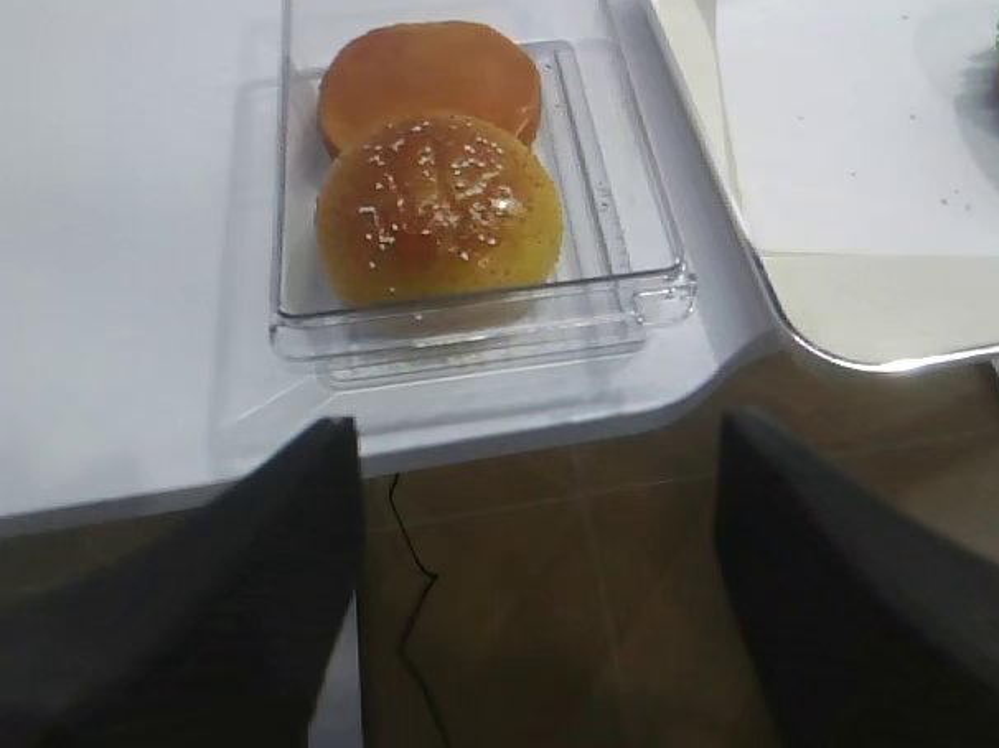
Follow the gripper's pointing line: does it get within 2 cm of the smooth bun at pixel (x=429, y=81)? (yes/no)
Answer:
no
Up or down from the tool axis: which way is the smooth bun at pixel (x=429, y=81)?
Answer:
up
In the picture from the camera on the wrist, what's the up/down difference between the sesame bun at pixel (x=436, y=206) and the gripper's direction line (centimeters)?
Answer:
up 0.5
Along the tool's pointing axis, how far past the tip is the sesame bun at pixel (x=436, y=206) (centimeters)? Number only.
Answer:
16.5
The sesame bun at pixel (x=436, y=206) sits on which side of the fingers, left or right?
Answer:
left
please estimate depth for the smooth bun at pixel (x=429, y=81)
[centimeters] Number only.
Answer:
34.6
